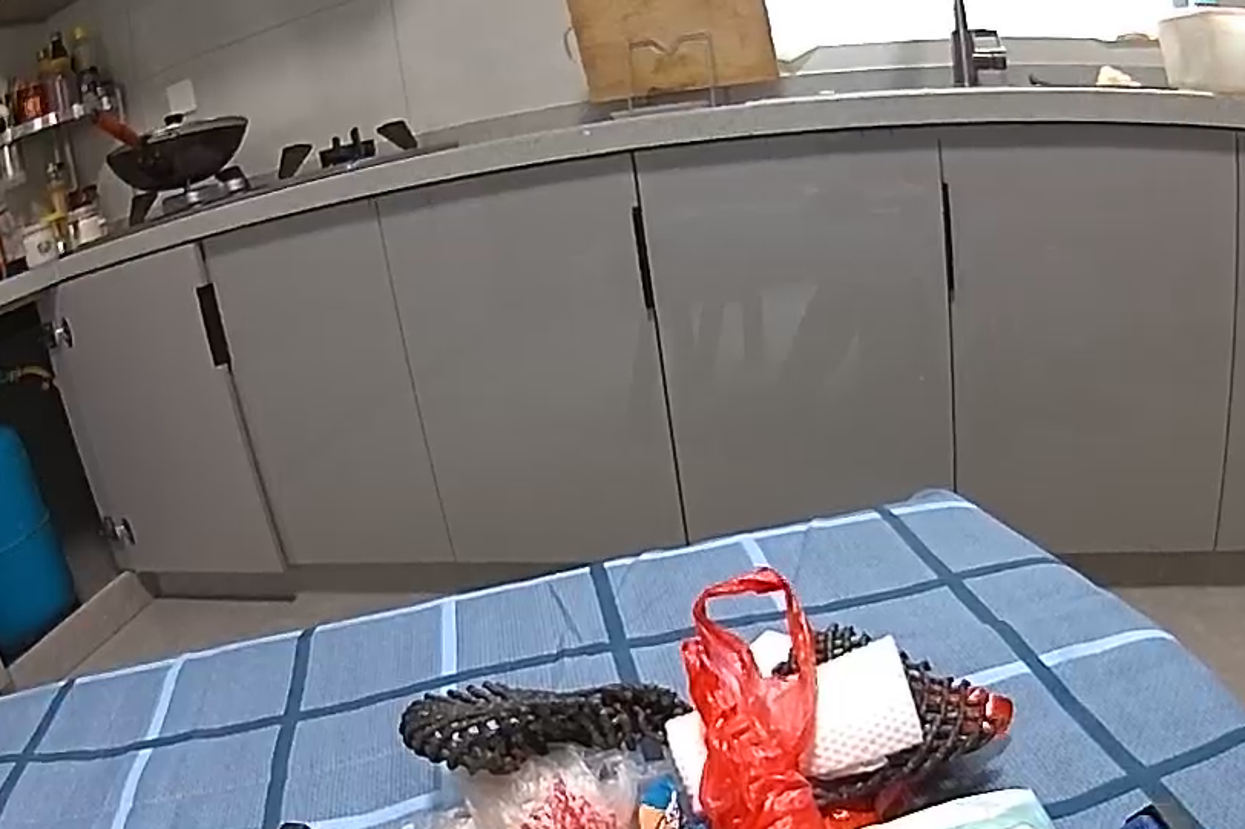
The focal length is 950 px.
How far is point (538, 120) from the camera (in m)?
1.68
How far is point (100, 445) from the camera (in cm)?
165.9
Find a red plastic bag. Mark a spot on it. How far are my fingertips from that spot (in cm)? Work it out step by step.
Where the fingertips would meet: at (716, 803), depth ≈ 13.1 cm
Red plastic bag: at (758, 724), depth ≈ 37.4 cm
Ahead = object depth − fingertip depth = 37.4 − 13.1 = 24.3 cm
Right of the fingertips ≈ 1.6 cm
Down from the fingertips ≈ 3.2 cm
Straight-line distance = √(ahead² + right² + down²) = √(24.3² + 1.6² + 3.2²) = 24.6 cm
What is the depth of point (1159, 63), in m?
1.48
